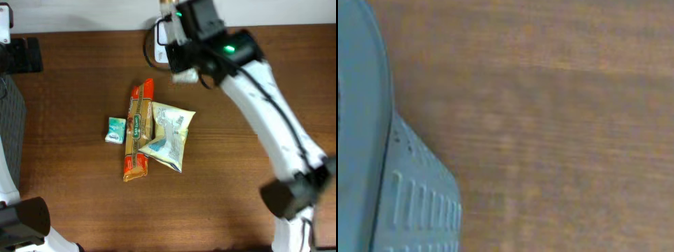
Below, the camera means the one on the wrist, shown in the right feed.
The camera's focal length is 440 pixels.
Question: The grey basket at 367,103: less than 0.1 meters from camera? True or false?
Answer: false

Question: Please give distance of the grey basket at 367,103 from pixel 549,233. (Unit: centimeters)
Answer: 29 centimeters

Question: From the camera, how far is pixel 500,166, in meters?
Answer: 0.44 meters

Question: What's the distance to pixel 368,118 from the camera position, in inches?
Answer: 6 inches

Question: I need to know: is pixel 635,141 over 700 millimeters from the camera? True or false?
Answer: false

